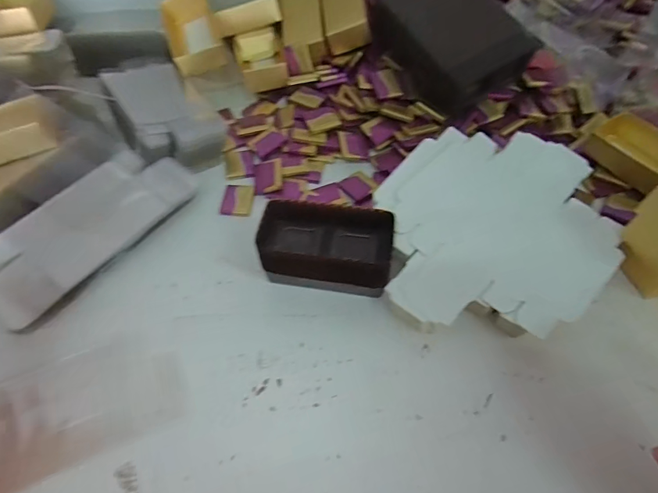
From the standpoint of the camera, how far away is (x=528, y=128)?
1.565ft

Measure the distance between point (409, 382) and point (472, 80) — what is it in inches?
13.51

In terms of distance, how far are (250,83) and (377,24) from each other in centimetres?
17.3

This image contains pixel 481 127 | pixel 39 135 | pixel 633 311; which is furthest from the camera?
pixel 481 127

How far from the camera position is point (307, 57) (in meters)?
0.526

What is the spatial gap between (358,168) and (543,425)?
304mm

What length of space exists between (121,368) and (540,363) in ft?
1.135

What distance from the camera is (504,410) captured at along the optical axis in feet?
1.041

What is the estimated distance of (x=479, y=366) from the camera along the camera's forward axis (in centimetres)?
33.2

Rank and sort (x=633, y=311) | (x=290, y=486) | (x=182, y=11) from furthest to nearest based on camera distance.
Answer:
(x=182, y=11), (x=633, y=311), (x=290, y=486)

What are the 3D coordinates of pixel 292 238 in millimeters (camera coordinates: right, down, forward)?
(-32, -7, 350)

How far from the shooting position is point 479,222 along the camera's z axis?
0.387 m

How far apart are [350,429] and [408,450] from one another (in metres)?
0.046

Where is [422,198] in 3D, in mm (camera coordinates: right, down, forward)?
(94, -48, 403)

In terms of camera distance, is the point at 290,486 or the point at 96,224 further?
the point at 96,224

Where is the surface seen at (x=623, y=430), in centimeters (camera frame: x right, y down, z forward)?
(22.8, 14.3, 31.0)

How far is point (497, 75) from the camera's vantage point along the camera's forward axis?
46.7 cm

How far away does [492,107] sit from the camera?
484mm

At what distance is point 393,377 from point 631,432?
18.4cm

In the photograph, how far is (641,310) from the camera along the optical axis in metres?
0.354

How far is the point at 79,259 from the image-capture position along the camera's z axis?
366 millimetres

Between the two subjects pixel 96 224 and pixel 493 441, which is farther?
pixel 96 224

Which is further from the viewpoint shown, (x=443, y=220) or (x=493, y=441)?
(x=443, y=220)
